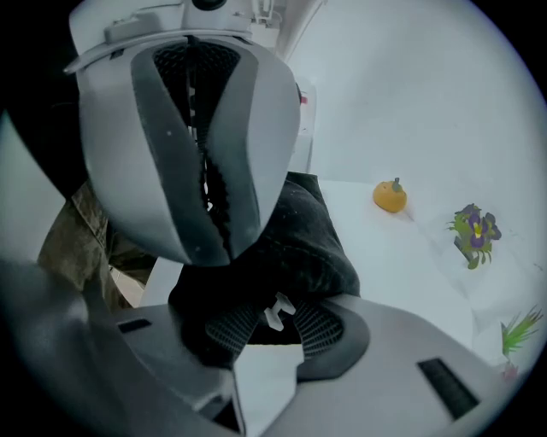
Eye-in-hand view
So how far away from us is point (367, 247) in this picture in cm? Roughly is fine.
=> 21 centimeters
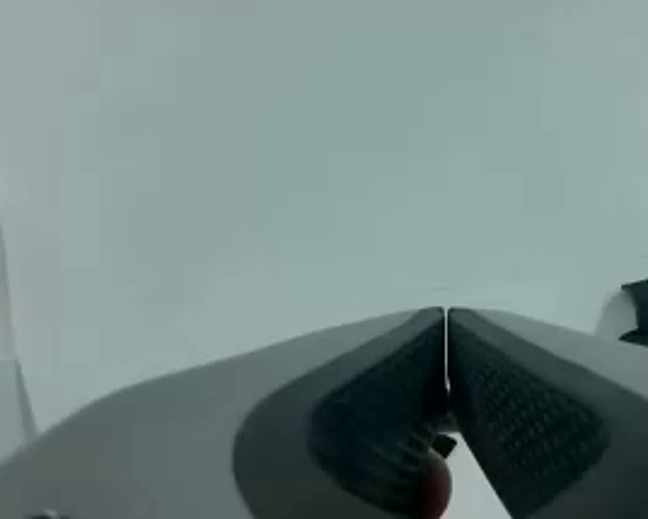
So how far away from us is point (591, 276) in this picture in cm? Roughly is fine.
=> 93 centimeters
